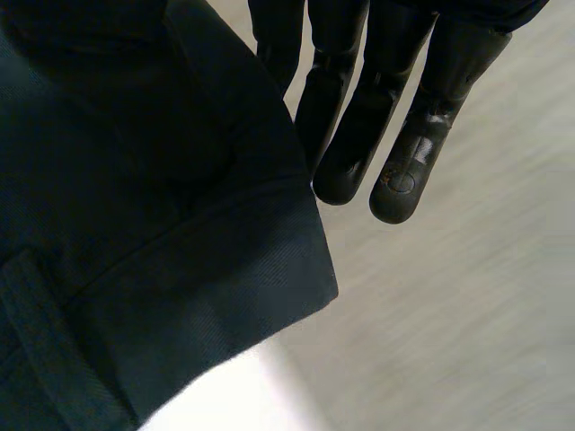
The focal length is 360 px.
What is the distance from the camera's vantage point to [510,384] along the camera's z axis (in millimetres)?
539

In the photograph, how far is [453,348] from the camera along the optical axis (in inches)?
21.96

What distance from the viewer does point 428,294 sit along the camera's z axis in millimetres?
567

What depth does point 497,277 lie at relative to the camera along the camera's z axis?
1.788 ft

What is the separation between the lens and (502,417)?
0.541m

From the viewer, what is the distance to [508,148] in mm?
538

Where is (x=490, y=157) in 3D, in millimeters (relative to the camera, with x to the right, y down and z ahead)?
(320, -85, 544)

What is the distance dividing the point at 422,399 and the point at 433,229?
0.275m

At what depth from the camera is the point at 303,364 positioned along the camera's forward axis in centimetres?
60.4

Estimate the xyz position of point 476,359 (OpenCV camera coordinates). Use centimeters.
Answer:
(30.2, 23.1, 55.1)

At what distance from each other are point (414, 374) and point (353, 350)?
0.337ft

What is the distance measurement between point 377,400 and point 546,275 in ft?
1.078

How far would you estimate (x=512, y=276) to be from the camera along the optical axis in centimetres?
54.0

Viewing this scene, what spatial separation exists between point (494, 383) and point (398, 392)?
5.76 inches

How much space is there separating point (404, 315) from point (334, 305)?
0.114 m

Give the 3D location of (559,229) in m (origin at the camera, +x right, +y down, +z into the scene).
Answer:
(0.411, 0.025, 0.524)

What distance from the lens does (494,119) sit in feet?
1.774

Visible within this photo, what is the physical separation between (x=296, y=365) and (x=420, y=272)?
0.260 m
